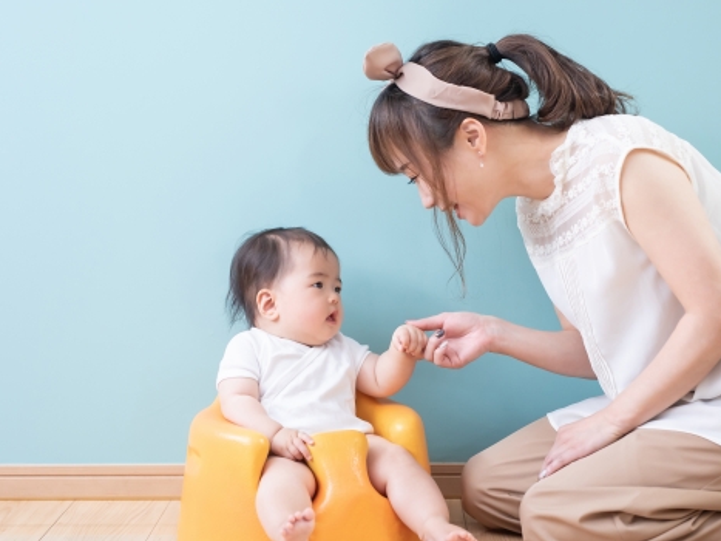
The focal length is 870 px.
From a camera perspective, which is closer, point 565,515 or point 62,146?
point 565,515

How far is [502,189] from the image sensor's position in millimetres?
1282

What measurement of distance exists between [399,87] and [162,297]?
0.61 meters

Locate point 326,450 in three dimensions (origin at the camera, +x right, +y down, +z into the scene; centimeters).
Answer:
(-5, 26, 126)

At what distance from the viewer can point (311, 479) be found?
126 cm

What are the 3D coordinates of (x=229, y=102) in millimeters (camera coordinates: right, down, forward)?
(-231, -295, 1540)

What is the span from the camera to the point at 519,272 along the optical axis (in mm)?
1557

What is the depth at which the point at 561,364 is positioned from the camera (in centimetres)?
145

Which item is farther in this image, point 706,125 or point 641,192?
point 706,125

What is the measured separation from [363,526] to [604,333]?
1.49ft

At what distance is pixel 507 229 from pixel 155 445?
0.76 m

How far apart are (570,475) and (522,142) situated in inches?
19.2

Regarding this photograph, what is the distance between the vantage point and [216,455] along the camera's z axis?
128 cm

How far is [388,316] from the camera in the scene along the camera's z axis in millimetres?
1578

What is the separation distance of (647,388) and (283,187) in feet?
2.36

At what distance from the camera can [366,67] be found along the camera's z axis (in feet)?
4.10

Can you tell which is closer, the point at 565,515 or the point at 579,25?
the point at 565,515

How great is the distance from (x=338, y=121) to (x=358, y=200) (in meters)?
0.14

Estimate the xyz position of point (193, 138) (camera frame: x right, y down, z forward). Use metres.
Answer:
(-0.30, -0.23, 1.55)

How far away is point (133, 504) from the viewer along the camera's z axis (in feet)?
5.12

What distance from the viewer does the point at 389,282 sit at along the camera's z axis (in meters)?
1.57
